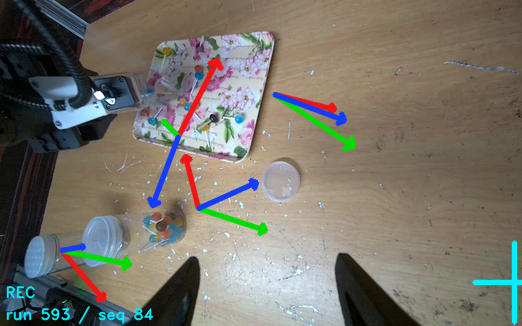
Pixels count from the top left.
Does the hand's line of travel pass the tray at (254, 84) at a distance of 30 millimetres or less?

No.

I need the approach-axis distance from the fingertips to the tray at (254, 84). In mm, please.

Along where the gripper points, the separation between its tips and the tray at (254, 84) is 270 millimetres.

